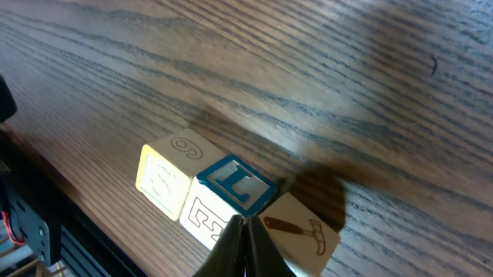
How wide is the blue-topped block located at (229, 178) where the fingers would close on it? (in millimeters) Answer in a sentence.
For the blue-topped block located at (229, 178), the width is 30 mm.
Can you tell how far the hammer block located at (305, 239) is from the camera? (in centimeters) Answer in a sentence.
Measured from the camera, the hammer block located at (305, 239) is 9.8 cm away.
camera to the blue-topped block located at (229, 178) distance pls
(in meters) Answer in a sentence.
From the viewpoint of this photo, the blue-topped block located at (229, 178) is 0.113 m away.
